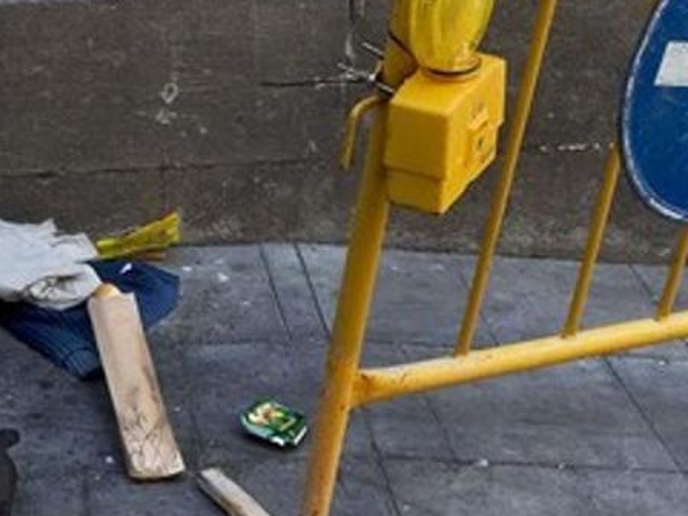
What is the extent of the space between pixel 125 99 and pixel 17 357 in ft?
2.92

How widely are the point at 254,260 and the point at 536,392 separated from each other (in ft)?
3.49

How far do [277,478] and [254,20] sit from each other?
1510 millimetres

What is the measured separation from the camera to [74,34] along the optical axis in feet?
14.1

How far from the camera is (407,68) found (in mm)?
2646

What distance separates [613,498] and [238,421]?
96 centimetres

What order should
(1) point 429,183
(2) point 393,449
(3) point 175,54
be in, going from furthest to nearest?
(3) point 175,54
(2) point 393,449
(1) point 429,183

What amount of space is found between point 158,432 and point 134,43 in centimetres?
131

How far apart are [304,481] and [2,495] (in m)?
0.69

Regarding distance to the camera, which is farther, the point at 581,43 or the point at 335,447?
the point at 581,43

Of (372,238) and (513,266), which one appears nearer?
(372,238)

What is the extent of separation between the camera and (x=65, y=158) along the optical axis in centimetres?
447

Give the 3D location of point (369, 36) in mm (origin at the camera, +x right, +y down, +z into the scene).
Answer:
(73, -674, 4526)

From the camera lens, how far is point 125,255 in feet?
15.0

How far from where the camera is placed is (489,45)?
455 centimetres

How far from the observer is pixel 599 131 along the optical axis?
4.77 metres

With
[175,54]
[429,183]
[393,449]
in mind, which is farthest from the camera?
[175,54]

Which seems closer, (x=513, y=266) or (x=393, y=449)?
(x=393, y=449)

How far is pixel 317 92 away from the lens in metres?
4.56

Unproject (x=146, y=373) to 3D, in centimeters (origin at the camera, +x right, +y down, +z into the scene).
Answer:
(-52, 31, 383)

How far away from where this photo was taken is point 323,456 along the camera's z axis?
3.05m

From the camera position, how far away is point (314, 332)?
429 cm

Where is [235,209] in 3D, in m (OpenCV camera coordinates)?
(-0.35, -0.15, 4.69)
